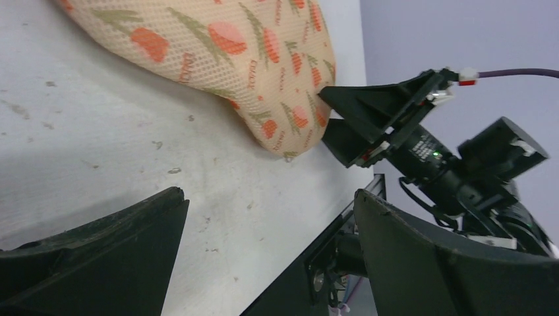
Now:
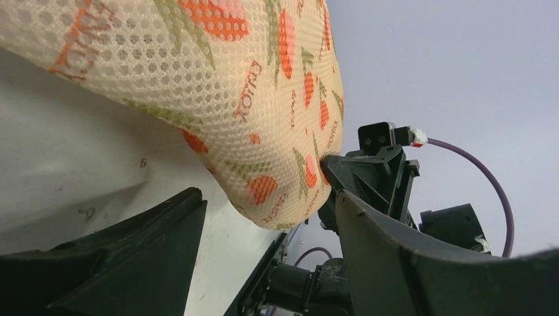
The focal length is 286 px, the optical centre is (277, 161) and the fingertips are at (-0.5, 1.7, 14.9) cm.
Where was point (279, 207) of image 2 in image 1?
[282, 140]
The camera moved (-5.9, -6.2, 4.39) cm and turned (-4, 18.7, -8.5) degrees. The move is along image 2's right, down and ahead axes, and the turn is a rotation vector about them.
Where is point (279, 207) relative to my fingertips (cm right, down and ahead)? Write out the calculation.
Match in image 1: (282, 140)
Lens distortion: small
Without the rotation = (282, 140) rotated by (4, -18.7, 8.5) degrees = (191, 112)
Disparity in y = 112 - 207 = -95 px
Pixels from centre = 112 - 161 = -49 px
Depth = (focal length * move down - pixels from centre * move ahead) / disparity = (286 * (-6.2) - (-49) * 4.39) / (-95) = (-1773.2 - (-215.11)) / (-95) = -1558.09 / (-95) = 16.4 cm
Right of the camera = (x - centre x) * depth / focal length = (279 - 277) * 16.4 / 286 = 0.1 cm
Down from the camera = (y - centre y) * depth / focal length = (207 - 161) * 16.4 / 286 = 2.6 cm
From the fingertips = (right, down, depth) - fingertips = (0.1, 2.6, 16.4) - (-0.5, 1.7, 14.9) = (0.6, 0.9, 1.5) cm
Between the fingers? maybe
